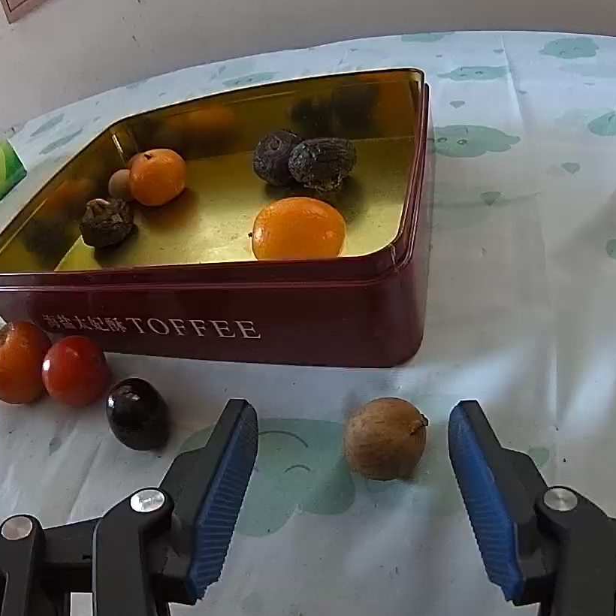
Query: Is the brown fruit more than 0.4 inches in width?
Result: Yes
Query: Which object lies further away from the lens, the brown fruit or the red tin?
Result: The red tin is the farther one.
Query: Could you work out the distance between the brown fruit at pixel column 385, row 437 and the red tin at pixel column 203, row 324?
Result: approx 3.3 inches
